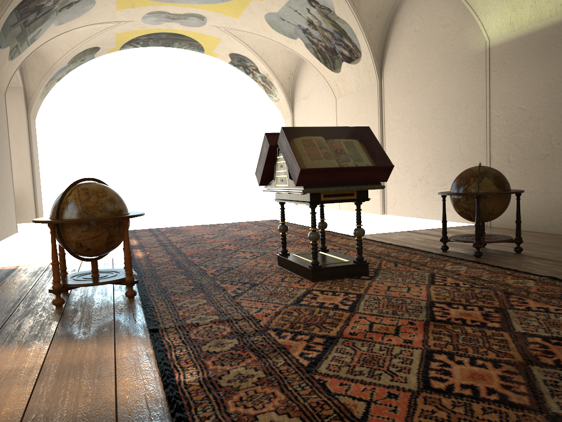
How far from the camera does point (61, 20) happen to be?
15.0 metres

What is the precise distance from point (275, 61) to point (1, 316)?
1809 centimetres

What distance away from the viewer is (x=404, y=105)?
14.3 metres

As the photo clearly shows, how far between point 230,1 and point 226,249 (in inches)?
425

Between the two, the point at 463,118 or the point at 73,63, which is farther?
the point at 73,63

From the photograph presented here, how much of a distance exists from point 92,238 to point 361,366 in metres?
3.59

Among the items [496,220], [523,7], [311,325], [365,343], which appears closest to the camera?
[365,343]

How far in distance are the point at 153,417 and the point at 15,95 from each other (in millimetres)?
19354

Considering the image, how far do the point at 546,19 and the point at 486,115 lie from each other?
235cm

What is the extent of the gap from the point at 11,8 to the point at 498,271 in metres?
12.3

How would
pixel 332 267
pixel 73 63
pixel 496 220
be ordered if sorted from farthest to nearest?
pixel 73 63 → pixel 496 220 → pixel 332 267

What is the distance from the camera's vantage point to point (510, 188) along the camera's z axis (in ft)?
24.7

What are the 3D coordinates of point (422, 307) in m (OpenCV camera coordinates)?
(1.37, 0.84, 4.70)

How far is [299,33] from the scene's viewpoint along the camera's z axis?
671 inches

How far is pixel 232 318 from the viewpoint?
461cm

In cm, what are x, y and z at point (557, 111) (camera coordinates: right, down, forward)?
(532, -210, 938)

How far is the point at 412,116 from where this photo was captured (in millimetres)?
13950

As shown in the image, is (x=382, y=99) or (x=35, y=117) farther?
(x=35, y=117)

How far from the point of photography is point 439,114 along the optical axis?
12.8m

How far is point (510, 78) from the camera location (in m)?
10.4

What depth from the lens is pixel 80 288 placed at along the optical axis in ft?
21.0

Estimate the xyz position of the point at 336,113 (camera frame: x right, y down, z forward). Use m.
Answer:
(2.08, -4.04, 18.35)
